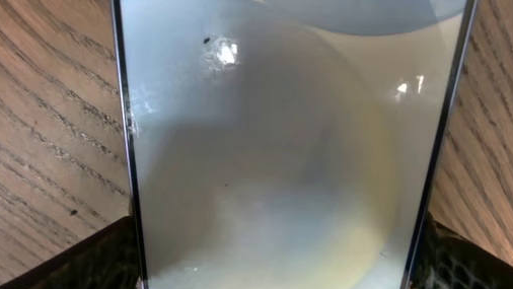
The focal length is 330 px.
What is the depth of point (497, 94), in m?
0.084
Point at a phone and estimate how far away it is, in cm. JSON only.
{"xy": [292, 34], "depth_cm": 7.4}
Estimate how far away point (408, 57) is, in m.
0.076
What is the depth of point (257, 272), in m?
0.091
